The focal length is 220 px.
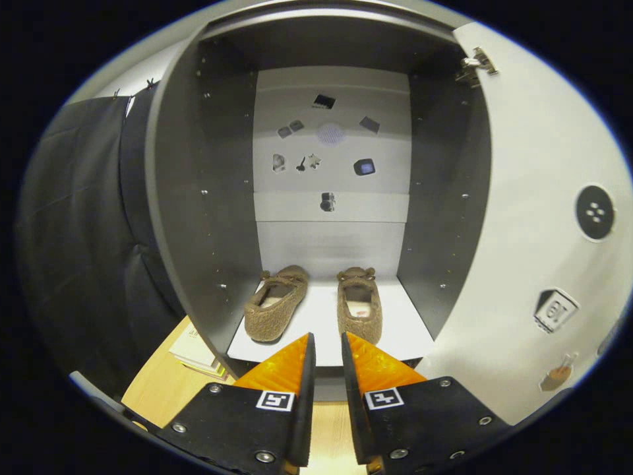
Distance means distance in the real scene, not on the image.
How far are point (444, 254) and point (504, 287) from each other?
14.6 centimetres

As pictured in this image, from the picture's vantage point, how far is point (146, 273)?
2.320 feet

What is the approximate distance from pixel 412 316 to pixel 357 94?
54.6cm

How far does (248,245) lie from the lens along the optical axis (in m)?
0.42

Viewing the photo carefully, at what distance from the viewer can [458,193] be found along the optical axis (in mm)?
250

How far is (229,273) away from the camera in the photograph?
0.33 meters

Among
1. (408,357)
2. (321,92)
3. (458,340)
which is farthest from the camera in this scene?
(321,92)

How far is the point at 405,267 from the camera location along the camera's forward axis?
1.506ft

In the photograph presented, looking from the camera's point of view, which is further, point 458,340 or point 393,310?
point 393,310

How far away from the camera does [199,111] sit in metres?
0.19

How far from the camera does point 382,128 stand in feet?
1.30

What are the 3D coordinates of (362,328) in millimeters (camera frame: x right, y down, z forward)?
(65, 148, 276)

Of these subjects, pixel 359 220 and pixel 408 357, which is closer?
pixel 408 357

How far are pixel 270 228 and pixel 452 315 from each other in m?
0.41

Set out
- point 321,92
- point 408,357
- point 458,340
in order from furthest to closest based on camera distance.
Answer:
point 321,92
point 408,357
point 458,340

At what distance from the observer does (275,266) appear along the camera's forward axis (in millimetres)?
519

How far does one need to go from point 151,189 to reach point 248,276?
11.96 inches

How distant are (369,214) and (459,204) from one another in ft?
0.75

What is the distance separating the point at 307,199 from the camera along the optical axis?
45.9 centimetres

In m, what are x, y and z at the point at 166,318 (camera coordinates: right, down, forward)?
(-0.716, 0.425, 0.771)

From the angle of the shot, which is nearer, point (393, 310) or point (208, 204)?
point (208, 204)

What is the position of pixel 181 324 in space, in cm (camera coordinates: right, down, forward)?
(-54.9, 39.1, 67.9)

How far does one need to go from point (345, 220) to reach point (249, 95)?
14.94 inches
